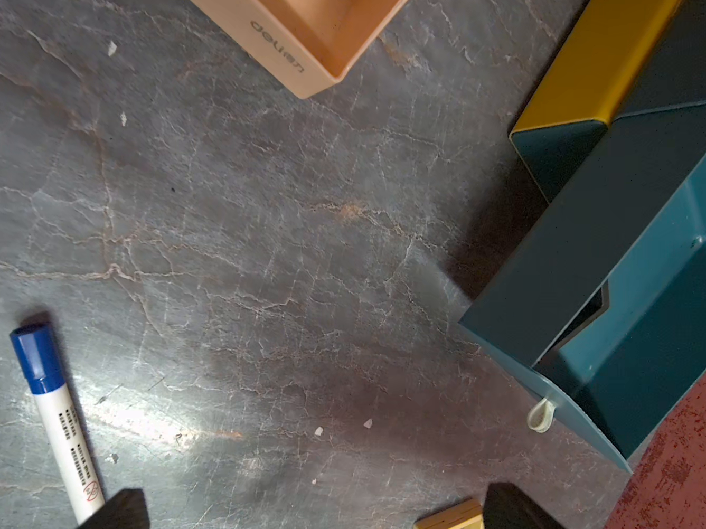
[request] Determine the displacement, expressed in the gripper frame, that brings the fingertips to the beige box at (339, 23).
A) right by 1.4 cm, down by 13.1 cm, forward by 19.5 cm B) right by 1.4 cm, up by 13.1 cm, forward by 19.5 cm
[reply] B)
